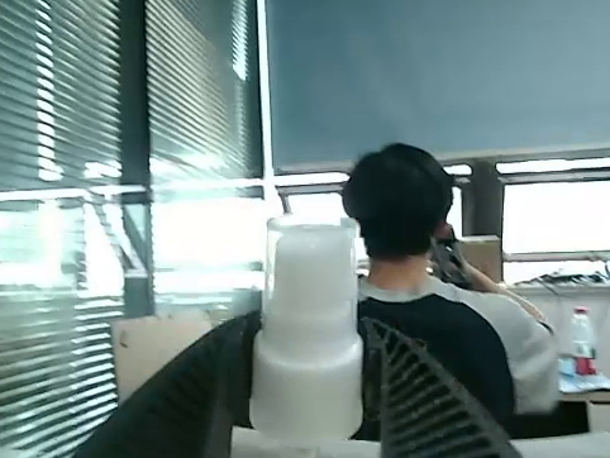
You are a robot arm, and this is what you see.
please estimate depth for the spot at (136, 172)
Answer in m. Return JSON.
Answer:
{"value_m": 1.43}
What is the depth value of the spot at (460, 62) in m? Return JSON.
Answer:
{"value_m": 2.34}
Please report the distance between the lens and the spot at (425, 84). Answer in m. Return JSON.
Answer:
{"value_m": 2.37}
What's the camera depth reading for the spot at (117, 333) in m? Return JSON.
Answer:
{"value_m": 1.20}
